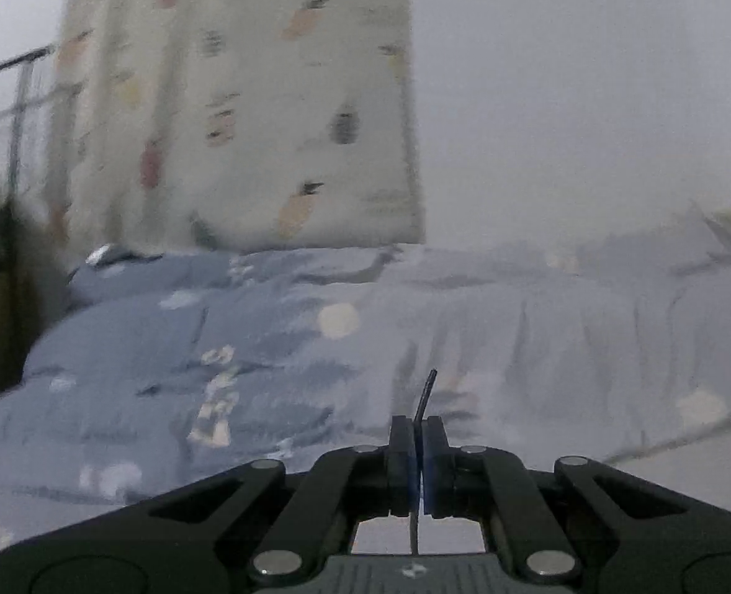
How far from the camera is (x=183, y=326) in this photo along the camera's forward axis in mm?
905

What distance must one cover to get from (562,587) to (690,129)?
5.866 ft

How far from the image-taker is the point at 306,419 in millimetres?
684

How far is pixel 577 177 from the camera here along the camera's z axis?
1.280 m

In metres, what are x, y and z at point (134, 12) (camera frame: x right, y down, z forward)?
(-0.760, -0.904, 1.143)

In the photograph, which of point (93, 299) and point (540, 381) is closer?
point (540, 381)

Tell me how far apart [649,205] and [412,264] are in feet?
2.838

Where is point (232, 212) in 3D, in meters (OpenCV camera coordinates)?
(-0.368, -0.232, 1.227)

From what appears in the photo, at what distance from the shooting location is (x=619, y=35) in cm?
123.6

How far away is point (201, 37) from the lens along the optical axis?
117.5 centimetres

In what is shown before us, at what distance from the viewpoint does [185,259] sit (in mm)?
1183

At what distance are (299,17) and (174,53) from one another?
390 mm

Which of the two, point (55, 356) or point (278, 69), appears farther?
point (278, 69)

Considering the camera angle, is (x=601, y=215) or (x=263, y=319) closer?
(x=263, y=319)

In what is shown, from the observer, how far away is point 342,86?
121.3cm

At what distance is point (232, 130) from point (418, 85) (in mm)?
541

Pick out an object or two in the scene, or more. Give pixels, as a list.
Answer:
- lace (424, 395)

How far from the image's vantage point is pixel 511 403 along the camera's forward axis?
710mm
